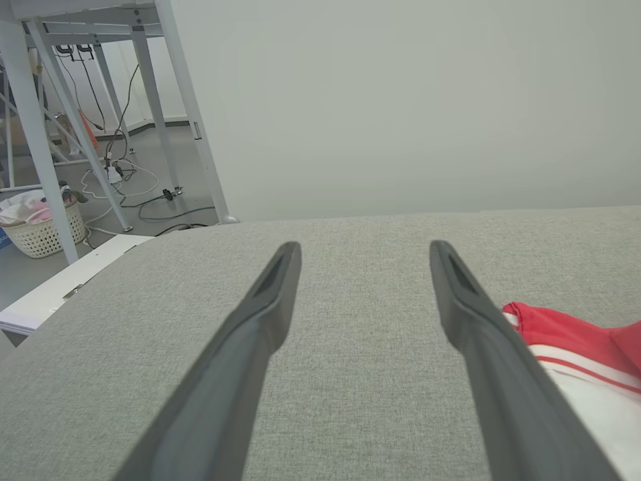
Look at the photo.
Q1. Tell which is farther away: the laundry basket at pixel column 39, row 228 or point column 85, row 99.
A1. point column 85, row 99

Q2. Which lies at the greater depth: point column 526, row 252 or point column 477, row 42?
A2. point column 477, row 42

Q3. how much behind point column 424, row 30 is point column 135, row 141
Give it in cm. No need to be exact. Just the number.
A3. 230

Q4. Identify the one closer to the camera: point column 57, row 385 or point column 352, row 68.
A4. point column 57, row 385

